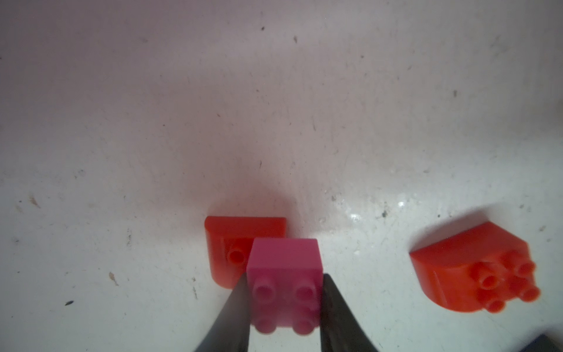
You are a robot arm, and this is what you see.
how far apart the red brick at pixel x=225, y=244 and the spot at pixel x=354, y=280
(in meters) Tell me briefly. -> The red brick at pixel x=225, y=244 and the spot at pixel x=354, y=280 are 0.085 m apart.
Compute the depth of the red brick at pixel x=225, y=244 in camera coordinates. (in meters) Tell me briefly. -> The red brick at pixel x=225, y=244 lies at roughly 0.104 m from the camera.
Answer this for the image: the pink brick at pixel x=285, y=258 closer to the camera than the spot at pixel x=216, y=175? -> yes
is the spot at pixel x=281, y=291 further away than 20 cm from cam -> no
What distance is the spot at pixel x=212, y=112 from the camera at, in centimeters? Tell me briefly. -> The spot at pixel x=212, y=112 appears at a camera distance of 10.0 cm.
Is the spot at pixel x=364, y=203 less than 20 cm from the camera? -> yes
